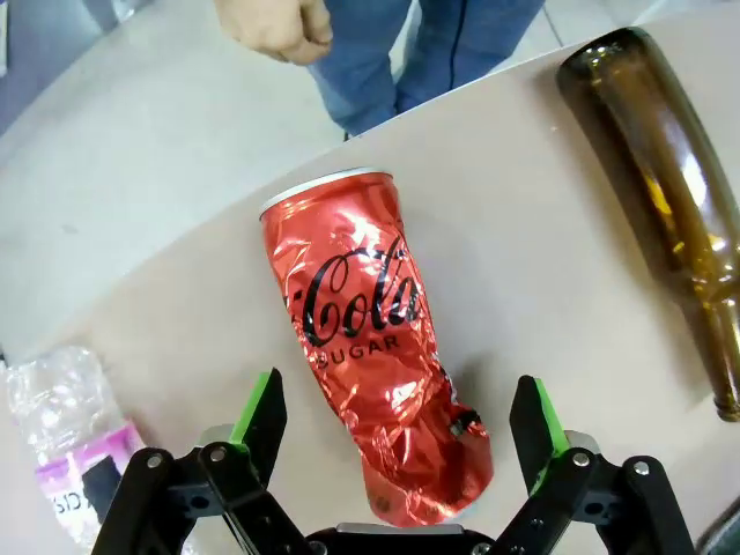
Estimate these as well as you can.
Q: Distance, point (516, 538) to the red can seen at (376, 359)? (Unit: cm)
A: 7.2 cm.
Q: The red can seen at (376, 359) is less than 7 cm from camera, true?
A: No.
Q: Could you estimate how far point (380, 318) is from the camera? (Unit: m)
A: 0.129 m.
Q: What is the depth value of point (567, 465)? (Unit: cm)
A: 8.9 cm.
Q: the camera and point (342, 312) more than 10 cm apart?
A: Yes.
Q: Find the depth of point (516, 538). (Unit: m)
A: 0.069 m.
